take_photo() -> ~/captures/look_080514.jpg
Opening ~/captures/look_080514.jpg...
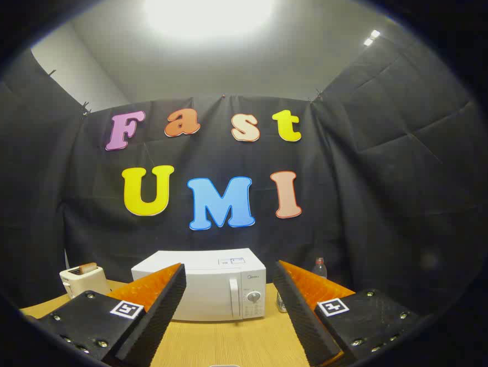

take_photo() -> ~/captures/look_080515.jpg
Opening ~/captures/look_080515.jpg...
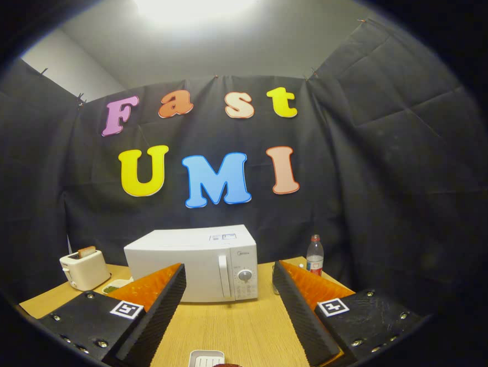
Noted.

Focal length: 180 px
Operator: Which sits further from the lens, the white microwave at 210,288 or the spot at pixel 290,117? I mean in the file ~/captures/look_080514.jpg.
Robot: spot at pixel 290,117
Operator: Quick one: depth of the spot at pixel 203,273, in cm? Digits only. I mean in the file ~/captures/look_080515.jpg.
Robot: 43.4
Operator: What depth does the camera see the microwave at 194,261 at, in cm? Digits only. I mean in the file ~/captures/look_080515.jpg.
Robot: 43.5
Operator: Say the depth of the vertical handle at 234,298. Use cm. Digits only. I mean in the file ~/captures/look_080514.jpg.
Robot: 39.8
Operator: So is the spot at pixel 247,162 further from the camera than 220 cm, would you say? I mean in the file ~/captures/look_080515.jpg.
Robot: no
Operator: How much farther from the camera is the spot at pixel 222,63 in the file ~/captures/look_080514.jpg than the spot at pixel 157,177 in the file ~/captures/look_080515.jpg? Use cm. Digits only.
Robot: 76.8
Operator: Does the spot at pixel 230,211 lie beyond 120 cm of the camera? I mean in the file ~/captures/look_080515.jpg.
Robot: no
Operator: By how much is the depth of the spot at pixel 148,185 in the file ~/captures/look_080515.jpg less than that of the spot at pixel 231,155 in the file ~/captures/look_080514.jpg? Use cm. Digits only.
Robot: 14.1
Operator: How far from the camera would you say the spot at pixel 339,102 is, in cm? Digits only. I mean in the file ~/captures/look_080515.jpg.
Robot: 79.3
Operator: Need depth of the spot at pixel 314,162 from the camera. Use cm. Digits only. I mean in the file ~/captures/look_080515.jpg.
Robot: 96.9
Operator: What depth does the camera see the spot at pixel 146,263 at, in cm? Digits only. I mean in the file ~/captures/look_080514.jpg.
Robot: 48.0
